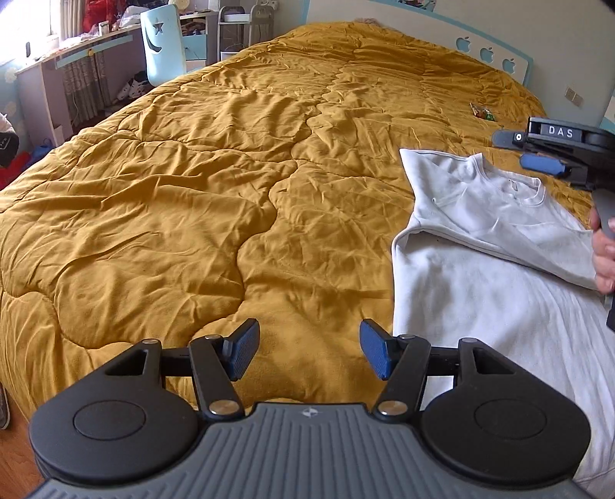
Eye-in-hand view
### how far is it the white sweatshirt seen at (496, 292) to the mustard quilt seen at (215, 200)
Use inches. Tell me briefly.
About 13 inches.

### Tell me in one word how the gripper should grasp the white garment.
Gently

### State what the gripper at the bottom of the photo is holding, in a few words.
Nothing, its jaws are open

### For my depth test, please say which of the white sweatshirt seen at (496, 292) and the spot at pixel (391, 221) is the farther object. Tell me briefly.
The spot at pixel (391, 221) is deeper.

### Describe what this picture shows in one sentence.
A white garment lies on a bed covered with a mustard quilt, with an open gripper in the foreground, a hand holding another device at the right, and a desk and pale blue chair in the background.

